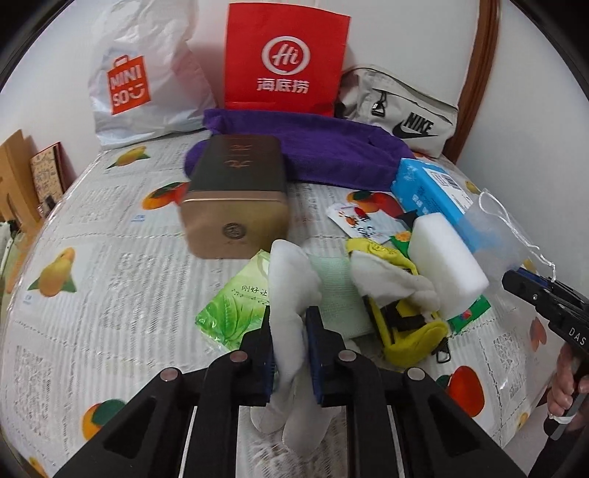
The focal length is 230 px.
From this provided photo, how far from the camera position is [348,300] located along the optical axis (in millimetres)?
140

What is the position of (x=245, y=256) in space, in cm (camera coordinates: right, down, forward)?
(-3.8, 0.1, 18.7)

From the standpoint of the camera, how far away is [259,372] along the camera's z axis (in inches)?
2.88

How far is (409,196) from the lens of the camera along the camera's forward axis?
257 millimetres

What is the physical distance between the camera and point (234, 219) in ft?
0.51

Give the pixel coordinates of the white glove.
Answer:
[291, 294]

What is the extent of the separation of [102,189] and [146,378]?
273mm

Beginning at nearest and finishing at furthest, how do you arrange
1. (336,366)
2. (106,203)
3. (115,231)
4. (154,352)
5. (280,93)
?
(336,366)
(154,352)
(115,231)
(106,203)
(280,93)

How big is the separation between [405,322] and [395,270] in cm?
3.7

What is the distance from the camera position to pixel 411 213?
0.25 meters

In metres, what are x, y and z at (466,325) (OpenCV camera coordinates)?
(0.159, 0.064, 0.153)

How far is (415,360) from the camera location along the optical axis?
5.18 inches

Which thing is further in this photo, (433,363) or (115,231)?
(115,231)

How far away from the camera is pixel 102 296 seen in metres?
0.14

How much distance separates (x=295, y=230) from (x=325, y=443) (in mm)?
184

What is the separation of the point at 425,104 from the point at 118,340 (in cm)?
67.5

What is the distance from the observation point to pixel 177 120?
1.017 feet

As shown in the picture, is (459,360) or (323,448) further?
(459,360)
